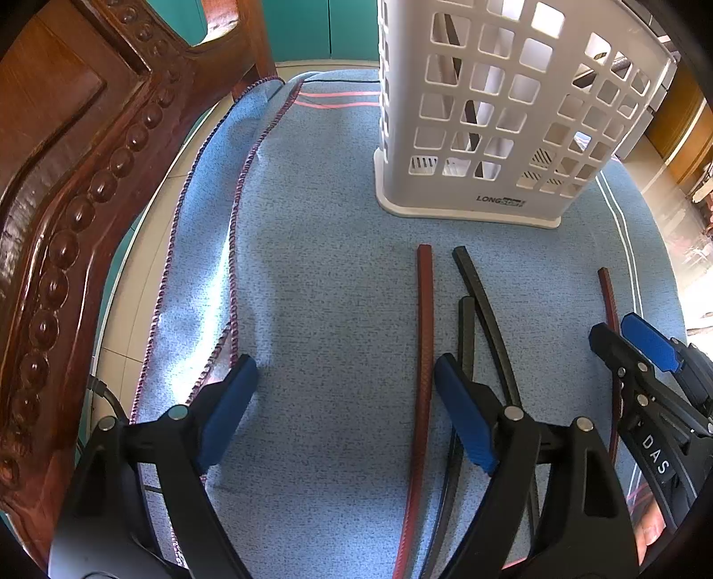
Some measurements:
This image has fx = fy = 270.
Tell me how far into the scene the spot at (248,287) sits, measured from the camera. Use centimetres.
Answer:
Depth: 12.8cm.
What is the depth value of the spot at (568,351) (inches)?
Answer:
I'd estimate 4.5in.
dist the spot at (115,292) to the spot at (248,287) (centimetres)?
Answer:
Straight line: 84.7cm.
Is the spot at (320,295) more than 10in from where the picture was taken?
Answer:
No.
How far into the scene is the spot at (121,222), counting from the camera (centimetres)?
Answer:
About 7.7cm.
